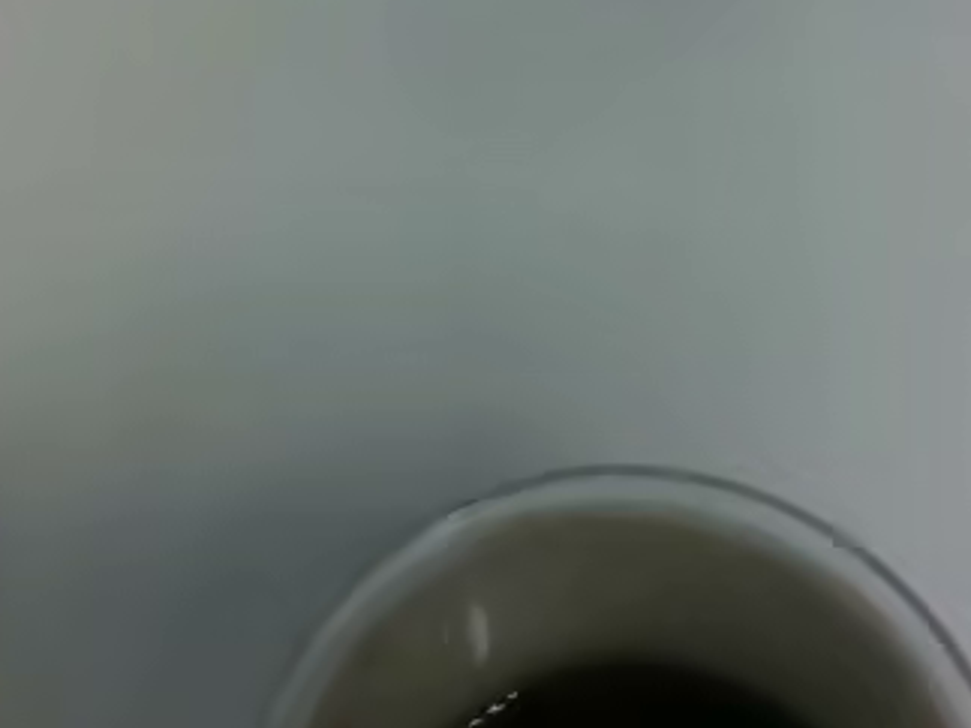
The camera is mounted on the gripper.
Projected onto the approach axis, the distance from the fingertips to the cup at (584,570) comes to 6 cm.
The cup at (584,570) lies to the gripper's right.
